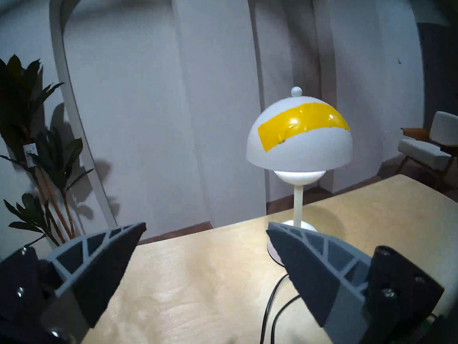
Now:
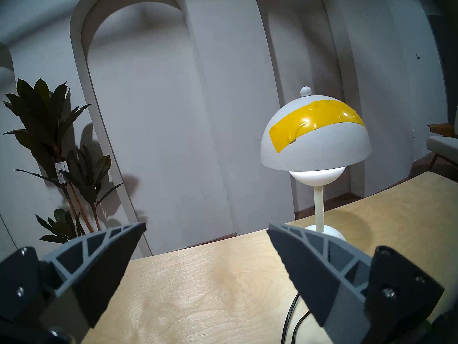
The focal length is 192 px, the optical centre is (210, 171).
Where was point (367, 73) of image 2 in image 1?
[346, 73]
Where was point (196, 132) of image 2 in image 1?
[174, 118]
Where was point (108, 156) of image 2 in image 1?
[79, 139]
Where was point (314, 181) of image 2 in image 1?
[296, 181]
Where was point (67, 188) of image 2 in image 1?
[35, 172]
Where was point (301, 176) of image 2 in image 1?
[285, 175]
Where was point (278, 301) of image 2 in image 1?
[256, 294]
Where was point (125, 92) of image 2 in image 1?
[101, 71]
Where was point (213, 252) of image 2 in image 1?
[191, 244]
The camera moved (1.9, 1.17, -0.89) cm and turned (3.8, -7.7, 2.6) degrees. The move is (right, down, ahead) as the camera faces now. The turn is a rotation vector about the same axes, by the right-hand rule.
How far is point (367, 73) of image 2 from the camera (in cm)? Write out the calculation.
Match in image 1: (346, 73)
Lens distortion: too large to triangulate
Depth ~ 146.4 cm
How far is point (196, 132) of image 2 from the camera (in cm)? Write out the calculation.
Match in image 1: (174, 118)
Lens distortion: small
Corrected for the turn = (174, 118) rotated by (-3.8, 7.7, -2.6) degrees = (199, 133)
Disparity in x = 199 - 196 = 3 px, too small to triangulate
Depth ~ 150.6 cm
